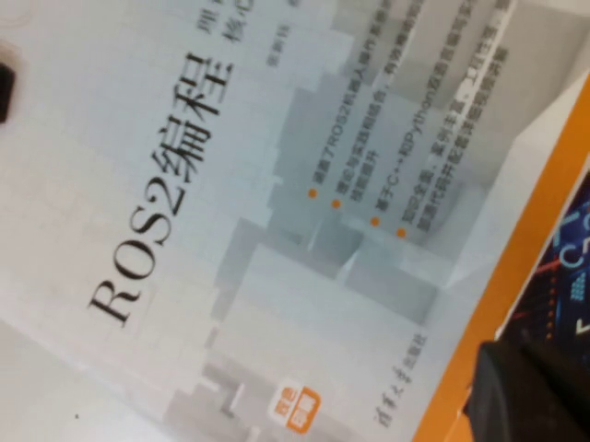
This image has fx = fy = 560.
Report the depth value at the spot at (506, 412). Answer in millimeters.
90
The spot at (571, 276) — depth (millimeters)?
162
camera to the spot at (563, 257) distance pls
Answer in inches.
6.4
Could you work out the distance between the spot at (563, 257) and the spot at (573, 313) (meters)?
0.016
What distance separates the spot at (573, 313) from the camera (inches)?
6.4
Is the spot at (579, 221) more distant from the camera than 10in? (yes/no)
No
